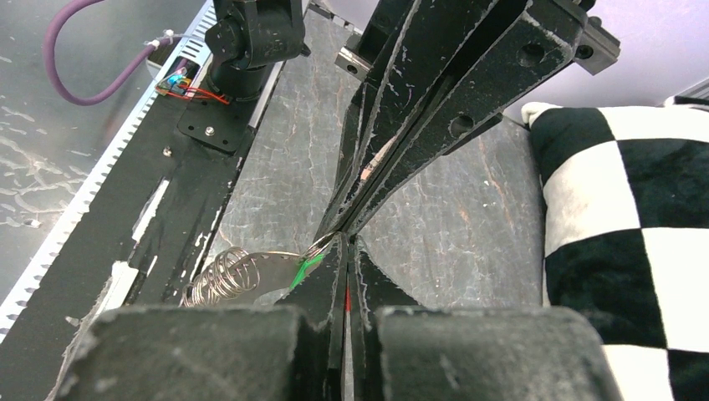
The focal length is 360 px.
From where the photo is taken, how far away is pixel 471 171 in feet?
2.02

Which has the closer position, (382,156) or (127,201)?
(382,156)

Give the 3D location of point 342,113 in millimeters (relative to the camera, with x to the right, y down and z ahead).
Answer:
(-15, -132, 538)

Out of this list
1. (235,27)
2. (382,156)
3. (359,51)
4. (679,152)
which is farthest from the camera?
(679,152)

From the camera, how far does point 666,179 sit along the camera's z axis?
1.595 feet

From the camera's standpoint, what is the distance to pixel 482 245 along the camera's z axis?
55.7cm

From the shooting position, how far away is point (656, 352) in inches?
16.09

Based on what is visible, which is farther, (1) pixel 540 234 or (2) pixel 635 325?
(1) pixel 540 234

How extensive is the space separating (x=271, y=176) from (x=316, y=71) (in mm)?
204

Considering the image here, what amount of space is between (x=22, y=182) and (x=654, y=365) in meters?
0.68

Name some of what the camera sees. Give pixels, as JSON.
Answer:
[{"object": "coiled keyring", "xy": [226, 276]}]

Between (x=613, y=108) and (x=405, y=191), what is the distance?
402 mm

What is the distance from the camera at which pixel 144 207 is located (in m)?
0.36

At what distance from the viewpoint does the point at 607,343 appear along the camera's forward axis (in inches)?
17.33

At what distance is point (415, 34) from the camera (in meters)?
0.12

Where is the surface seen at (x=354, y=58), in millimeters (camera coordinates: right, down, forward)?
(1, -72, 182)

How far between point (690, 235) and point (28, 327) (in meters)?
0.70

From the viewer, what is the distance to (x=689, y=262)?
17.09 inches
